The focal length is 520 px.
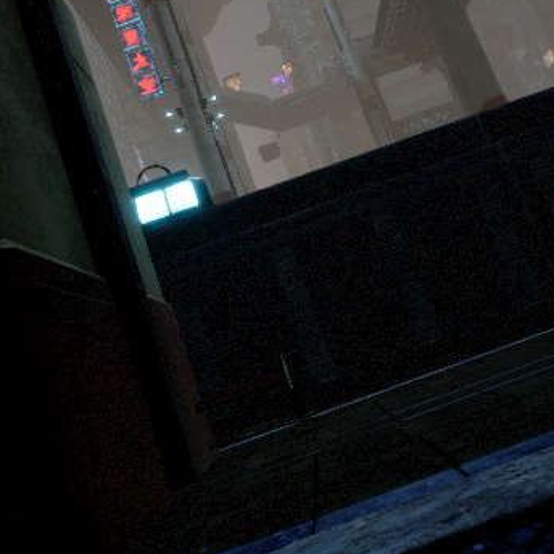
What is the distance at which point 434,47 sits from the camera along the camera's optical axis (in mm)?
31251

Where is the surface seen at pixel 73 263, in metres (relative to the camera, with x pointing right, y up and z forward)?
(-0.90, 0.06, 2.37)

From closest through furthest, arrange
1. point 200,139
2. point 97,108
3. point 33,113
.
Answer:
point 33,113
point 97,108
point 200,139

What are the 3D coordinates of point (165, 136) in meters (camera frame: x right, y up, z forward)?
(-12.08, 15.47, 57.90)

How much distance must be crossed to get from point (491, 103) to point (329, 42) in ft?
166

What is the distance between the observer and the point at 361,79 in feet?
117

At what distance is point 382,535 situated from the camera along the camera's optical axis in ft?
3.38

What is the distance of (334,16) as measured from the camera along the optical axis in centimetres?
3648

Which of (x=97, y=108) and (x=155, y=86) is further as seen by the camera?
(x=155, y=86)

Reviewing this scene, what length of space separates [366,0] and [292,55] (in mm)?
10608

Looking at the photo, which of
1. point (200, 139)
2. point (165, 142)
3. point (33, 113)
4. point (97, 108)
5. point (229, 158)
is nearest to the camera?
point (33, 113)

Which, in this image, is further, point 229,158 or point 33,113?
point 229,158

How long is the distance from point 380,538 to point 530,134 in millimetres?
4291

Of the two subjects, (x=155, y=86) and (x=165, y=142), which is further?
(x=165, y=142)

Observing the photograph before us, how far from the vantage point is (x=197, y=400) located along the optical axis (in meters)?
3.49

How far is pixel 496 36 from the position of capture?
63586 millimetres

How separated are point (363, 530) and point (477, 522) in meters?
0.27

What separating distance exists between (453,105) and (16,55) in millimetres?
37529

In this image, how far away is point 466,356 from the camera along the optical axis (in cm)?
412

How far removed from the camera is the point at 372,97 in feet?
115

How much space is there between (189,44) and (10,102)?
38108 millimetres

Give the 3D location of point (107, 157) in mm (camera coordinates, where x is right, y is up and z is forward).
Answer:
(-1141, 814, 3602)

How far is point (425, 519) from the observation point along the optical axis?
40.5 inches
